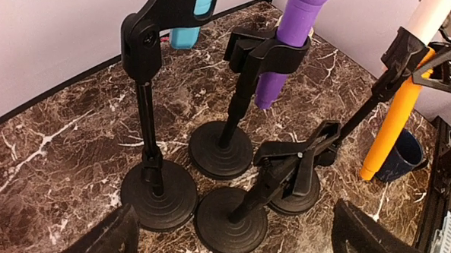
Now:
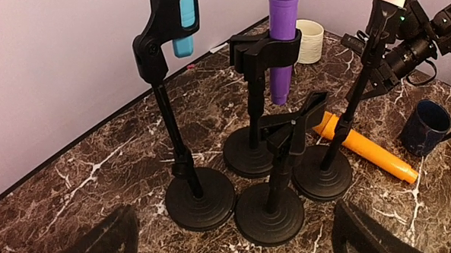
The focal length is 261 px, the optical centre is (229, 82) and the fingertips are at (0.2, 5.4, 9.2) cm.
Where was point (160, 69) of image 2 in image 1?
[153, 66]
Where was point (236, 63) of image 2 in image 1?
[232, 59]
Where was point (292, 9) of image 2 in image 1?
[312, 15]
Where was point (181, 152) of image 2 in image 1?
[152, 154]
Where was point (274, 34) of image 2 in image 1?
[283, 37]
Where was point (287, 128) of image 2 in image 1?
[292, 160]
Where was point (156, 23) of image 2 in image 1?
[160, 2]
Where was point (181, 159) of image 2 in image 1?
[151, 162]
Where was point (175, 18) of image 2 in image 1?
[188, 1]
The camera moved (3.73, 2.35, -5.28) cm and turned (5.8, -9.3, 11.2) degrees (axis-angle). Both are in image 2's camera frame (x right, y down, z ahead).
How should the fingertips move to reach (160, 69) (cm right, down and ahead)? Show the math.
Match in image 1: (153, 66)
Lens distortion: small
Without the rotation = (153, 66) rotated by (-5.8, 9.3, -11.2) degrees = (198, 103)
Disparity in x = 198 - 160 = 38 px
Pixels from centre = 198 - 229 = -31 px
Depth = (focal length * move right - pixels from centre * move ahead) / disparity = (261 * 3.73 - (-31) * (-5.28)) / 38 = (973.53 - 163.68) / 38 = 809.85 / 38 = 21.3 cm
Right of the camera = (x - centre x) * depth / focal length = (160 - 229) * 21.3 / 261 = -5.6 cm
Down from the camera = (y - centre y) * depth / focal length = (69 - 82) * 21.3 / 261 = -1.1 cm
Offset = (right, down, depth) - fingertips = (-5.6, -1.1, 21.3) - (0.2, 5.4, 9.2) = (-5.8, -6.5, 12.1) cm
If I closed now, would that point be between the fingertips? no
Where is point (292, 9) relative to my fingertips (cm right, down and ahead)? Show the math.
Match in image 1: (312, 15)
Lens distortion: small
Without the rotation = (312, 15) rotated by (-5.8, 9.3, -11.2) degrees = (346, 20)
Disparity in x = 346 - 292 = 54 px
Pixels from centre = 346 - 229 = 117 px
Depth = (focal length * move right - pixels from centre * move ahead) / disparity = (261 * 3.73 - 117 * (-5.28)) / 54 = (973.53 - (-617.76)) / 54 = 1591.29 / 54 = 29.5 cm
Right of the camera: about 7.4 cm
Down from the camera: about -8.6 cm
Offset = (right, down, depth) - fingertips = (7.4, -8.6, 29.5) - (0.2, 5.4, 9.2) = (7.2, -14.0, 20.3) cm
If I closed now, would that point be between the fingertips? no
